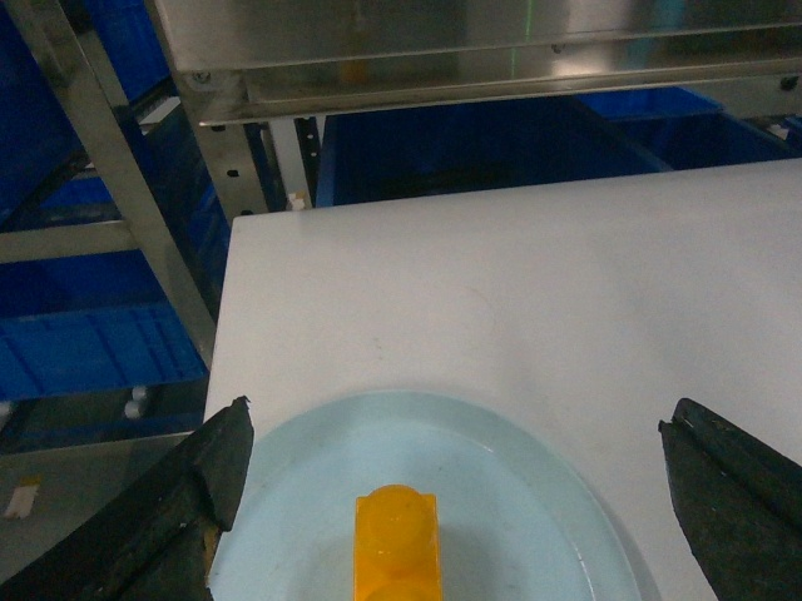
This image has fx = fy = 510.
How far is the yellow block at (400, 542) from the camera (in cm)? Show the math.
Actual size ≈ 3.0 cm
Edges: (355, 542), (439, 542)
Size in pixels = 439 - 355 = 84 px
Distance from the camera = focal length · actual size / size in pixels = 510 · 3.0 / 84 = 18.2 cm
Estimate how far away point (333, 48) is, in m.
0.29
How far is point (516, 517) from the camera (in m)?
0.22
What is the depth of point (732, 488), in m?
0.08
